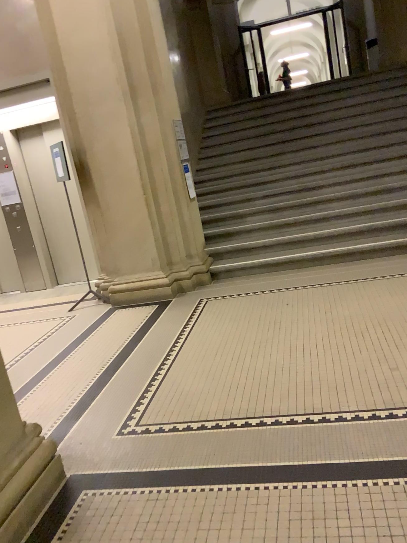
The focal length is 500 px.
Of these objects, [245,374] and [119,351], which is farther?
[119,351]

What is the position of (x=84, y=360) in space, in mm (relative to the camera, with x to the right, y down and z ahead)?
(-949, 712, 3972)

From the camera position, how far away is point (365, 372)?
2.91 metres

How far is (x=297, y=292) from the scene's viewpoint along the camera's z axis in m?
4.68

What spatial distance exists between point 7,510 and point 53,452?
43 cm

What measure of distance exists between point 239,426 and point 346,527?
0.86 m

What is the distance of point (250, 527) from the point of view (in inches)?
75.1

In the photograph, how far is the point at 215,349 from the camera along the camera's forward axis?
12.2ft

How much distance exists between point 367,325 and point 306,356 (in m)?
0.61

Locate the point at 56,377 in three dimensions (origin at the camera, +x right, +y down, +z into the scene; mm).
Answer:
(-1103, 793, 3734)

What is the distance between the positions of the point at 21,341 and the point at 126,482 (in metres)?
2.80

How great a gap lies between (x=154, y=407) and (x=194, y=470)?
0.71m

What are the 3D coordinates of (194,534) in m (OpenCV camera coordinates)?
(-0.03, 1.01, 1.92)

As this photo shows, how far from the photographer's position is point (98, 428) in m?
2.84

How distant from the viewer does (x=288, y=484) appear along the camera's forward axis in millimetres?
2103

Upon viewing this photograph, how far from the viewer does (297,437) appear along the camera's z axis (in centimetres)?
240

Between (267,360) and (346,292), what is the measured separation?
1424 millimetres

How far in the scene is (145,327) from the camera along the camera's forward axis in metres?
4.51

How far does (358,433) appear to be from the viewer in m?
2.34
